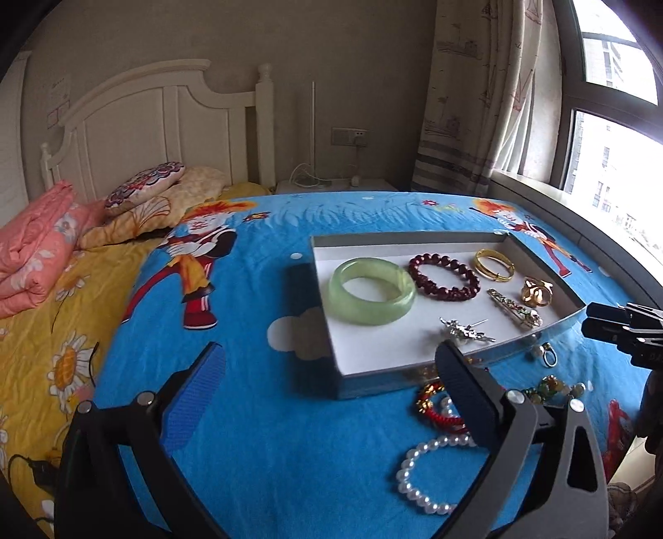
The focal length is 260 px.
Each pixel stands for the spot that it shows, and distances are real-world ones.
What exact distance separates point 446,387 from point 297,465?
0.095 m

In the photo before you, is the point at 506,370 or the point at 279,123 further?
the point at 279,123

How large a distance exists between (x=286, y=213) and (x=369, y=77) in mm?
961

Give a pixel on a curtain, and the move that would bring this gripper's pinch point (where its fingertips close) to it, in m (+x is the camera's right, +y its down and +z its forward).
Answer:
[468,95], offset (0.508, -0.685, 0.538)

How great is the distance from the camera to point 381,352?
183mm

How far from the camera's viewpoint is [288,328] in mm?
204

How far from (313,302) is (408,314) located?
86mm

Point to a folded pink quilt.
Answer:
[33,245]

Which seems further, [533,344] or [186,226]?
[186,226]

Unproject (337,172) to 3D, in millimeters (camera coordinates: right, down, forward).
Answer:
(34, -473, 1138)

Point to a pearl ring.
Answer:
[544, 355]

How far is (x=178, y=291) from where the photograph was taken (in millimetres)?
234

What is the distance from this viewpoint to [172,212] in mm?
680

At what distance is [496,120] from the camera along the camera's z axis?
54.5 cm

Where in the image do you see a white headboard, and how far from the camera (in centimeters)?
[166, 125], 83.5 centimeters

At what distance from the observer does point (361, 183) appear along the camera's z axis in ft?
3.520

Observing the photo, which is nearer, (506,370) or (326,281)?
(506,370)

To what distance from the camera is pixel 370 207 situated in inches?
16.83

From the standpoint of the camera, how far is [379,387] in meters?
0.148

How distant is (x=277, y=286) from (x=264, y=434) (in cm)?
14.6

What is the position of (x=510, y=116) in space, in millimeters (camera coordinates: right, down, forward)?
(541, -472, 517)
